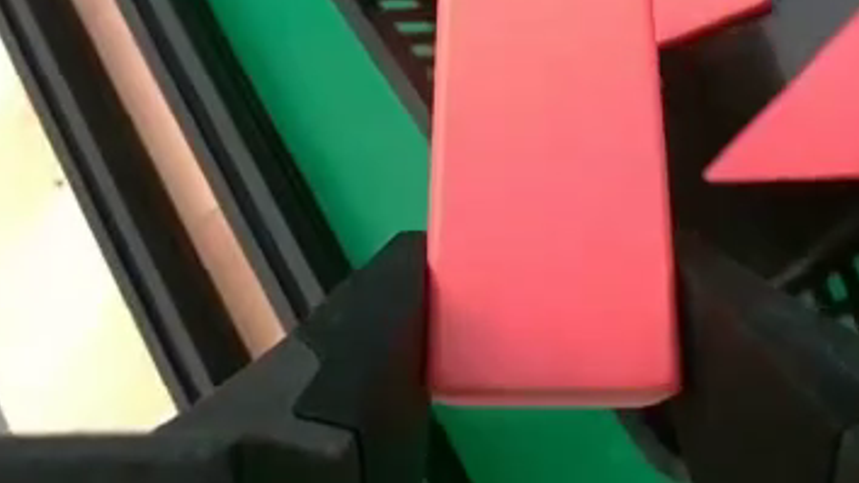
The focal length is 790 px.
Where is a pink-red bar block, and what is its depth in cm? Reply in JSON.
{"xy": [549, 200], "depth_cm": 9.6}
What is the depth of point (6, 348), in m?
0.298
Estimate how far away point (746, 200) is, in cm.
19.1
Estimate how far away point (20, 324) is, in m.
0.294
